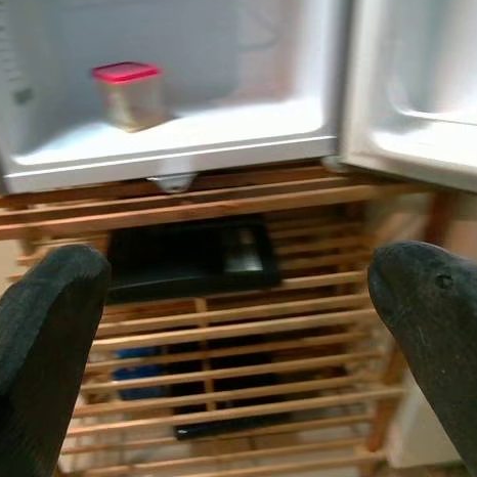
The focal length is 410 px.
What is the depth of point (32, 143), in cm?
48.1
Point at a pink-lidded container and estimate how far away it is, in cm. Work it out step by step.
Location: (131, 85)
Edge pixels: (103, 101), (161, 90)
Size in the image = sqrt((161 - 103)^2 + (101 - 90)^2) = 59 px
Actual size ≈ 7.7 cm
Distance from the camera = focal length * actual size / size in the image = 410 * 7.7 / 59 = 53.5 cm
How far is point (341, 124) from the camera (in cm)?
41.9
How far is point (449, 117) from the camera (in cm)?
33.2
